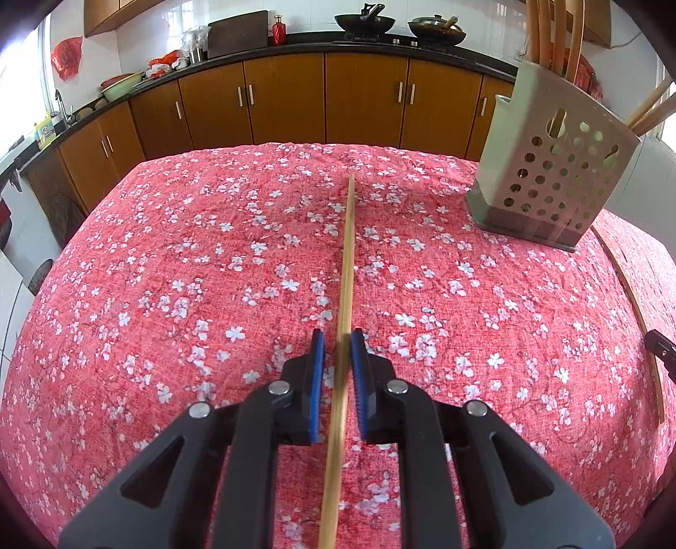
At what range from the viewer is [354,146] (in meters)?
0.28

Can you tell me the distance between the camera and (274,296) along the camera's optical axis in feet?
0.49

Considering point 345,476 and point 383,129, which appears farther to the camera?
point 383,129

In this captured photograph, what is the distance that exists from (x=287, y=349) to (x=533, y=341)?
153 millimetres

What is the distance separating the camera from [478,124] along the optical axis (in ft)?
3.43

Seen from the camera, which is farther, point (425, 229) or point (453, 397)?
point (425, 229)

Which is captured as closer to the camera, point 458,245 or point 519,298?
point 519,298

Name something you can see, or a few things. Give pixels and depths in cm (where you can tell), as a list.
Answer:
- bamboo chopstick [347,270]: 15.5 cm
- red floral cloth [211,275]: 16.0 cm
- perforated grey utensil holder [554,168]

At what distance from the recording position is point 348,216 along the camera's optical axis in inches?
7.42

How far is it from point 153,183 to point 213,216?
0.14 meters

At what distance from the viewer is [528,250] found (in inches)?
7.16

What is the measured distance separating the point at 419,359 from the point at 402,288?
46mm

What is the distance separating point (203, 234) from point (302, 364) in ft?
0.48

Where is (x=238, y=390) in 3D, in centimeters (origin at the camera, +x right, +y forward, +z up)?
(-4.9, 11.4, -5.7)

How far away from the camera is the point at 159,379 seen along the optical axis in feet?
0.37

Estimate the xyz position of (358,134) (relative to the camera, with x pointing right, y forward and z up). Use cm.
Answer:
(10.8, 117.5, 71.5)

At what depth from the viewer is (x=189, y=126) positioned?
1089 mm

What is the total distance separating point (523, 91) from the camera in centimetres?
10.2
